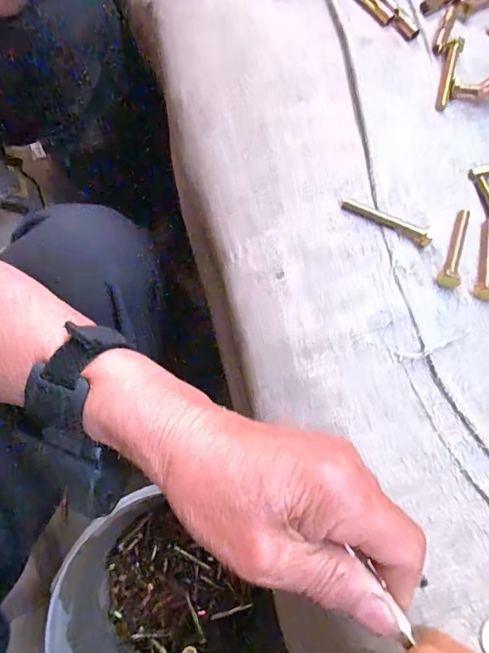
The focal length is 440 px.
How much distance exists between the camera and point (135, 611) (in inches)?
24.44

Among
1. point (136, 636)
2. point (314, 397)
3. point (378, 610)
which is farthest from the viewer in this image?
point (136, 636)

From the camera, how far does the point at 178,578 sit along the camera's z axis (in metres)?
0.621

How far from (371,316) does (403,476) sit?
0.322 feet

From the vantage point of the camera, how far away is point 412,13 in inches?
14.84

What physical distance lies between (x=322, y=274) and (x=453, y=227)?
0.106 m

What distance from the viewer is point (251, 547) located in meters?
0.175

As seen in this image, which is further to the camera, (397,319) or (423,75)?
(423,75)

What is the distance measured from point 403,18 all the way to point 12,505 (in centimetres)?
55.5

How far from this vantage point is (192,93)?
0.350 meters

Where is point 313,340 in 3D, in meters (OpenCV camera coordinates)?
(0.043, 0.009, 0.276)

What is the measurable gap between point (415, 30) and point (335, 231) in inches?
8.41

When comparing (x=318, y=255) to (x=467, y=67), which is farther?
(x=467, y=67)

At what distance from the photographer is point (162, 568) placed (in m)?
0.625

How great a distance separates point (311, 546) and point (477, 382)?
0.161m

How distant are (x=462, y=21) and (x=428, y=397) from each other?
0.338 metres

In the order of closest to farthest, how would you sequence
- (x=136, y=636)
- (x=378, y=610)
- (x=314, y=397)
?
(x=378, y=610), (x=314, y=397), (x=136, y=636)

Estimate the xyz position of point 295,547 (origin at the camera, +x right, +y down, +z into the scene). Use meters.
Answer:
(0.021, 0.089, 0.178)

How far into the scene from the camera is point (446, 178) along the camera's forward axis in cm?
32.6

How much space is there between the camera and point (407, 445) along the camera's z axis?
260 millimetres

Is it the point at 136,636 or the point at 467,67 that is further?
the point at 136,636

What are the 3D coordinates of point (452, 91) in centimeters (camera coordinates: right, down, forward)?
(16.5, -18.6, 34.9)

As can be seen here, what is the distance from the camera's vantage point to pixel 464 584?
237 millimetres
